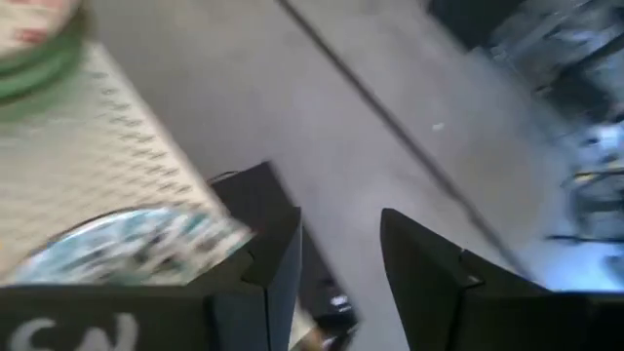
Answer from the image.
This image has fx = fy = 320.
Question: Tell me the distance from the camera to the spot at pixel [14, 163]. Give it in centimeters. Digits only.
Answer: 21.1

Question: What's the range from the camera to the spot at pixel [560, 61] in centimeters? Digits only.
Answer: 245.1

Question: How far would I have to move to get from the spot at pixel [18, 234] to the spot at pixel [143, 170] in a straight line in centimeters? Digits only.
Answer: 8.2

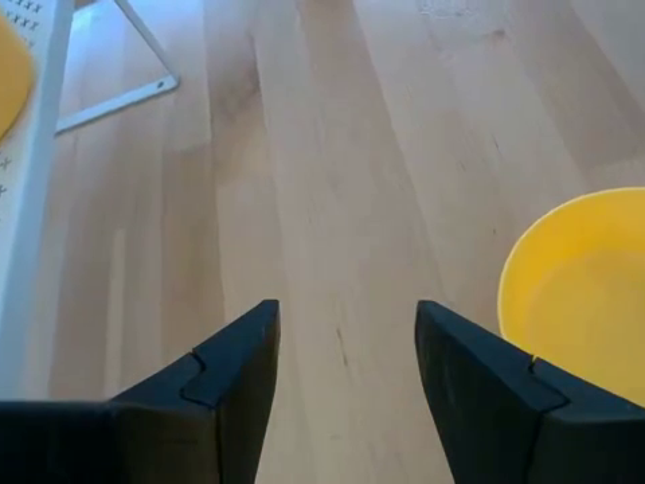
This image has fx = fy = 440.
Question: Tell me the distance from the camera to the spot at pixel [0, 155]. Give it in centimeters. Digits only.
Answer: 20.1

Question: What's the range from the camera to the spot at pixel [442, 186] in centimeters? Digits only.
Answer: 28.6

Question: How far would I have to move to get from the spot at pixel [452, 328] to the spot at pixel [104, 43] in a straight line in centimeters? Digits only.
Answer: 53.5

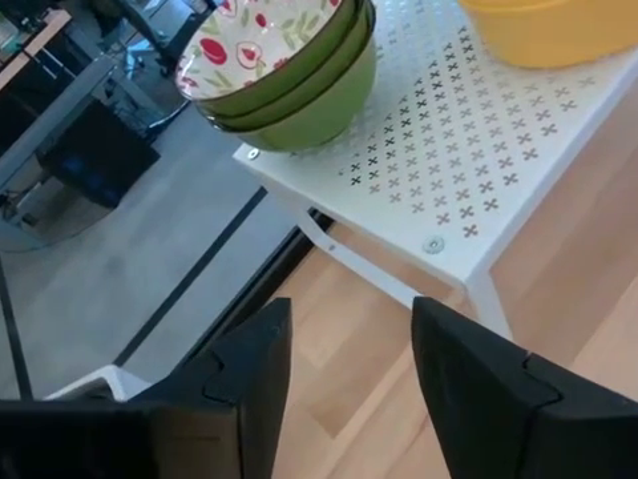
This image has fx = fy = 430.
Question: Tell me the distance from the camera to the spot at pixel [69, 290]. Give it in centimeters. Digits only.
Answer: 220.9

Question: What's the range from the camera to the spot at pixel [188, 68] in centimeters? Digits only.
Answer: 27.6

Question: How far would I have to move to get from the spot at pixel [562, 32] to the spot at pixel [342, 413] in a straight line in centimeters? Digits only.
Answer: 27.8

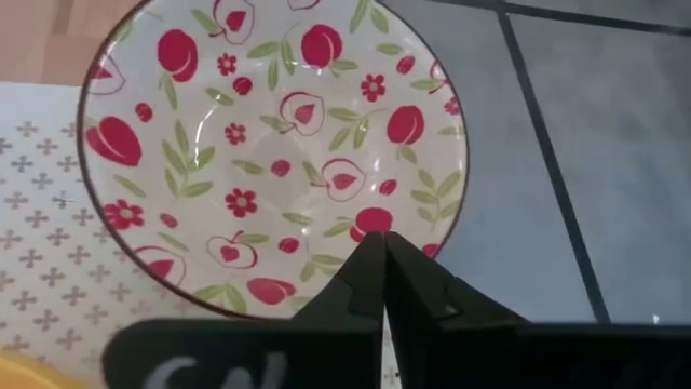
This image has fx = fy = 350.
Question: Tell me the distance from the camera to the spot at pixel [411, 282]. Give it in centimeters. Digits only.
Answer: 7.1

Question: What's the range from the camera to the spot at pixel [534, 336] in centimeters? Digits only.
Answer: 3.4

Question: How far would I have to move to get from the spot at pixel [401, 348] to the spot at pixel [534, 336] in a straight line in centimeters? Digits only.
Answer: 4.9

